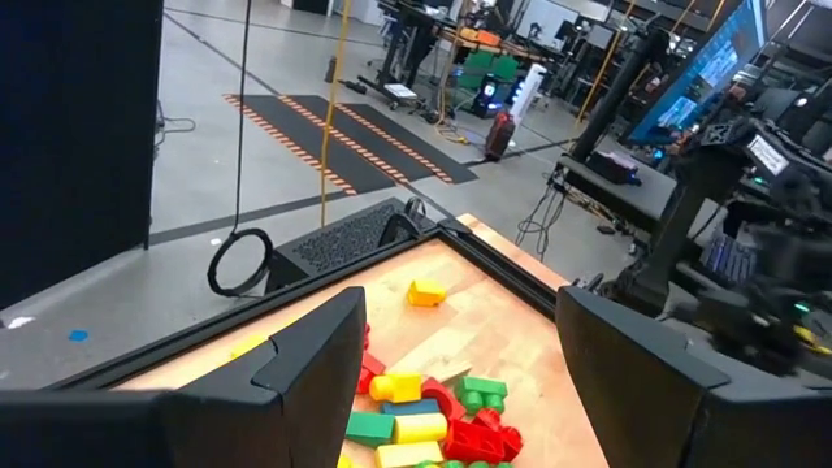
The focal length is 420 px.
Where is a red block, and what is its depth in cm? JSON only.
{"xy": [434, 390], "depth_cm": 52.3}
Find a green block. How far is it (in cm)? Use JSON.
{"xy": [371, 424], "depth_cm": 46.2}
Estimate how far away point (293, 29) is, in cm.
520.0
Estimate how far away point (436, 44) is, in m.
4.551
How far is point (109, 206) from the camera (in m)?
1.412
